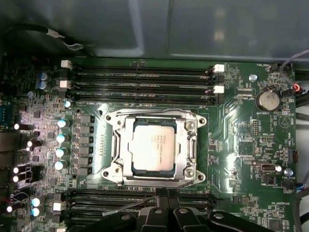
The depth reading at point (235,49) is 18.5cm.
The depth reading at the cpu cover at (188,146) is 19.4cm.
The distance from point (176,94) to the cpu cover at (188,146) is 5.4cm.
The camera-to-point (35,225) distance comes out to 19.6cm.
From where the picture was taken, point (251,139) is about 20.0cm away.
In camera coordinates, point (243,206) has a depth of 19.5cm.
